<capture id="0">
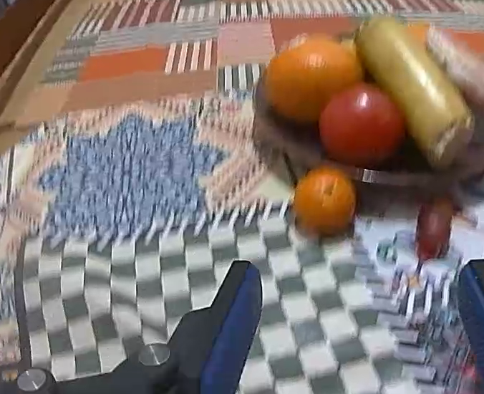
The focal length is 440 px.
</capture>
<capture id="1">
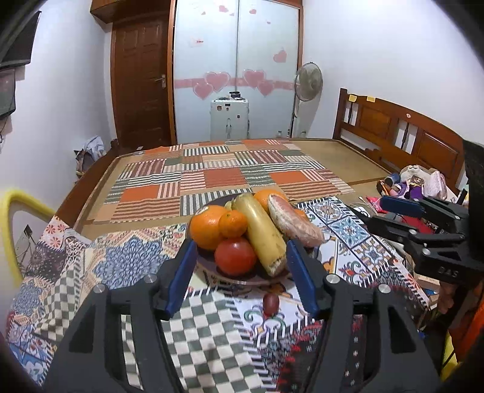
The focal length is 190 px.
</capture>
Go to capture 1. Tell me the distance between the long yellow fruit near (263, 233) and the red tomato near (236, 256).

Somewhere around 4.2 cm.

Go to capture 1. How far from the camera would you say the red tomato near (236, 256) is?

The red tomato near (236, 256) sits about 20.0 cm away.

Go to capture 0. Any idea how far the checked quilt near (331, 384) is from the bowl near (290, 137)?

The distance is about 15.4 cm.

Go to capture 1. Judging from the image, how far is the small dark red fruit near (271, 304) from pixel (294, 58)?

roughly 246.6 cm

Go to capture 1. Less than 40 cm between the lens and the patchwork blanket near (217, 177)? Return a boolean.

false

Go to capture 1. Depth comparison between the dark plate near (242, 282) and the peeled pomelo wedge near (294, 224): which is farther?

The peeled pomelo wedge is farther.

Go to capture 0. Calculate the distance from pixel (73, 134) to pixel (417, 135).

~26.5 cm

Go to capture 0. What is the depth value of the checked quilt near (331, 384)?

I'd estimate 18.1 cm.

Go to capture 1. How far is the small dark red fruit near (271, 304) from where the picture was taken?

The camera is 18.4 cm from the small dark red fruit near (271, 304).

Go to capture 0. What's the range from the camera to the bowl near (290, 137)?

Its depth is about 27.6 cm.

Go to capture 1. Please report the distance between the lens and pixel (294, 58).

Approximately 176.3 cm.

